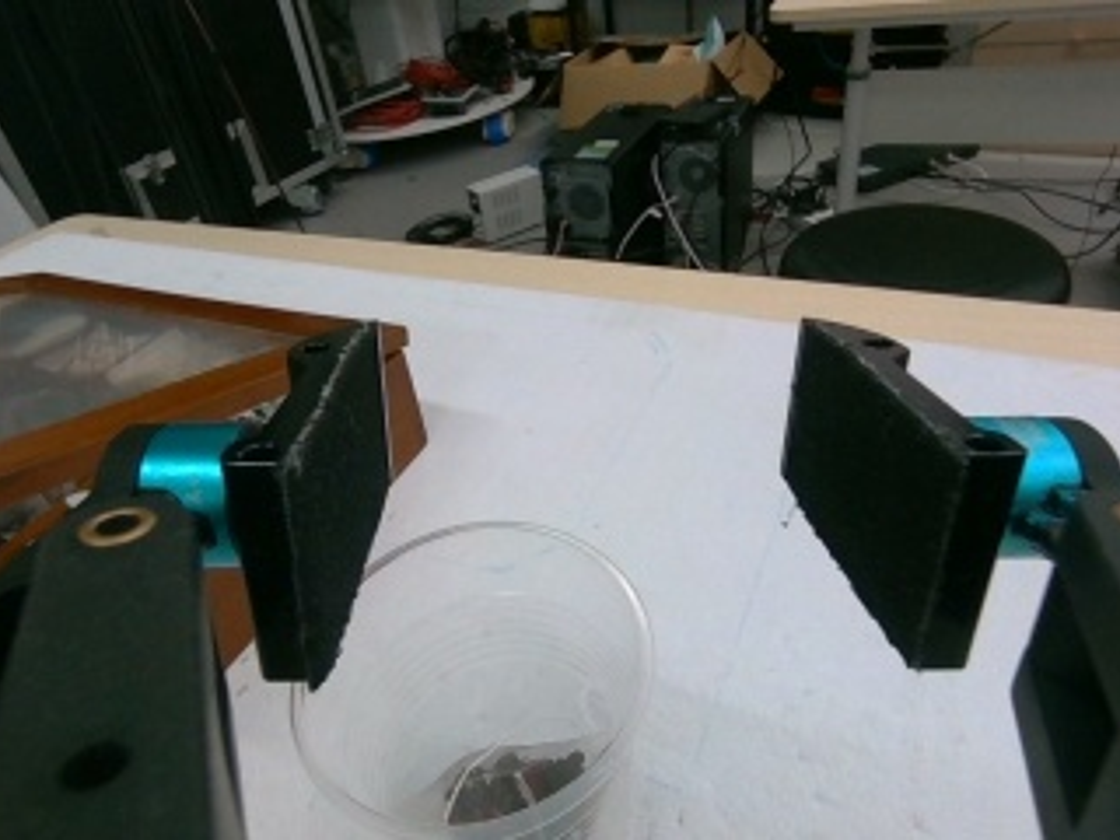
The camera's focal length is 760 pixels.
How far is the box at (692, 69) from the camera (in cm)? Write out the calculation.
Physical span ~ 64.1 cm
Edges: (566, 88), (767, 58)
Span in the image = sqrt((767 - 566)**2 + (88 - 58)**2) = 203 px
Depth = focal length * physical span / span in the image = 760 * 64.1 / 203 = 240.0 cm
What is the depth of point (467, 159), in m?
2.71
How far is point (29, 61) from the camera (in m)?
1.62
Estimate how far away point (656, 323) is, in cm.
40.8
